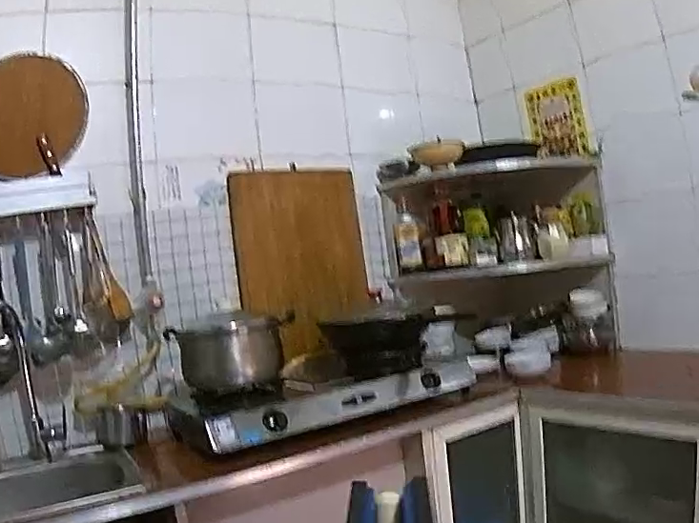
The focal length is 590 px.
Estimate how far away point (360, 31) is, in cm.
190.9
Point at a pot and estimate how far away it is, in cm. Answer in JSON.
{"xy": [231, 351], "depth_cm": 127.6}
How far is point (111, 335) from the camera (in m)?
1.42
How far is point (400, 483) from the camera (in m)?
1.38
